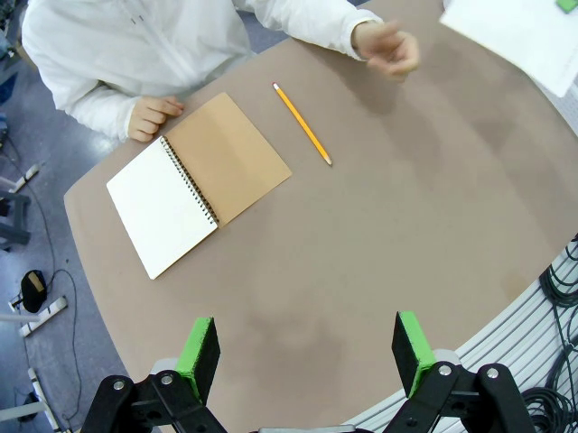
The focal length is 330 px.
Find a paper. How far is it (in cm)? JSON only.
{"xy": [236, 167], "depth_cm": 50.9}
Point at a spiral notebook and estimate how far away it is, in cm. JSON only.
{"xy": [200, 175], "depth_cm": 51.7}
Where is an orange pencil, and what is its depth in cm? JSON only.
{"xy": [321, 151], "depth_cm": 49.0}
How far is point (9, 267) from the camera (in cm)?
161.3
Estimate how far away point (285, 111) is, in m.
0.520
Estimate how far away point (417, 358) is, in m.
0.099
